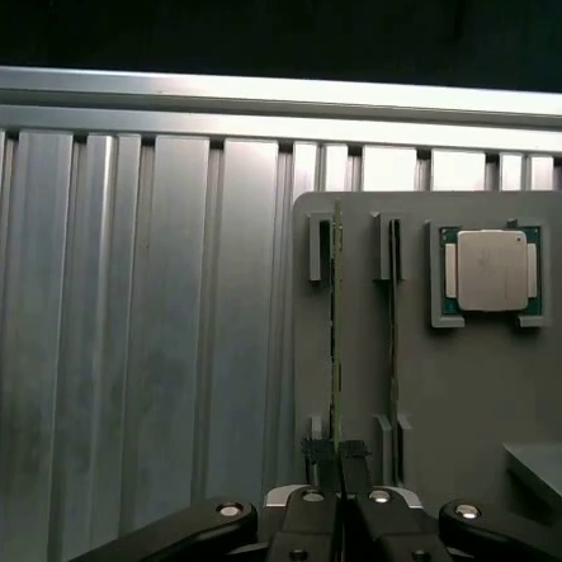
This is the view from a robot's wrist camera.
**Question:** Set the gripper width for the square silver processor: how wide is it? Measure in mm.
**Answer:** 38 mm

